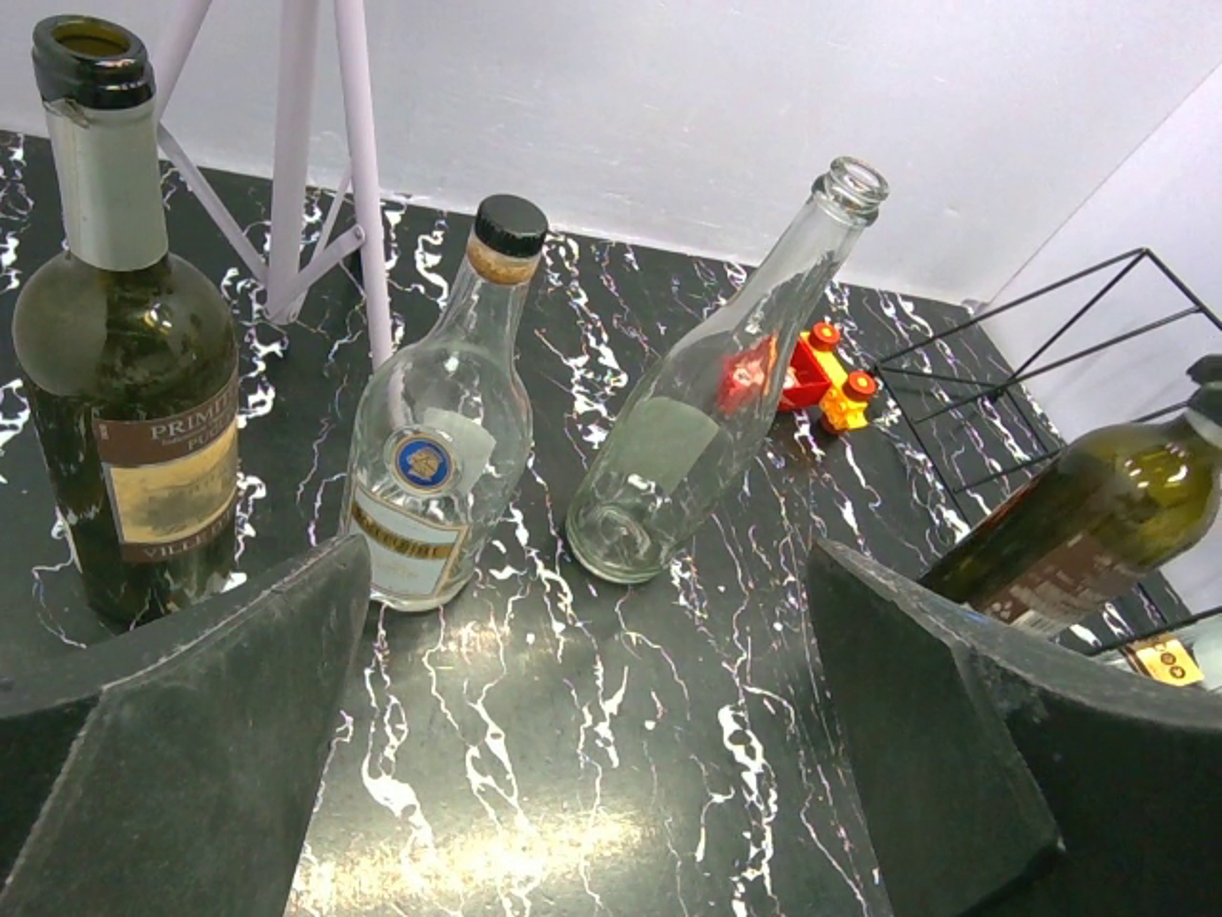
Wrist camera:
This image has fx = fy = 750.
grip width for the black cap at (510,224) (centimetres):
2.5
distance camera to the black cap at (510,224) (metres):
0.288
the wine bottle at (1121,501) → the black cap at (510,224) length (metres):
0.316
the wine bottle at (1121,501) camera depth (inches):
14.1
